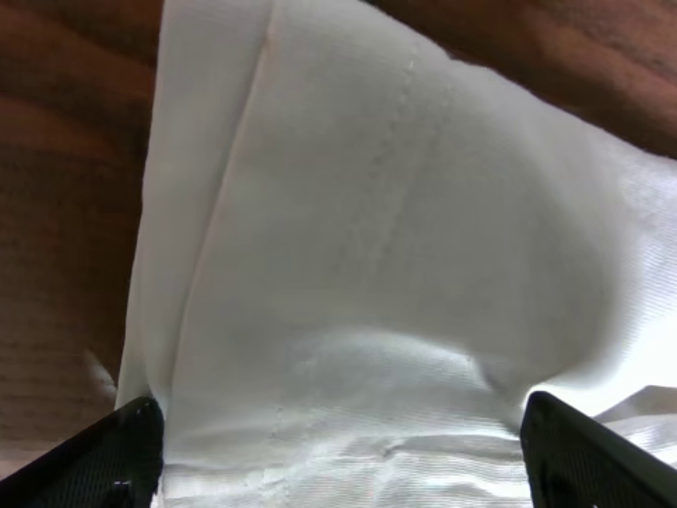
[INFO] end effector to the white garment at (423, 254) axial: 1.2 centimeters.
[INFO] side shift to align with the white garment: Right by 1.9 centimeters.
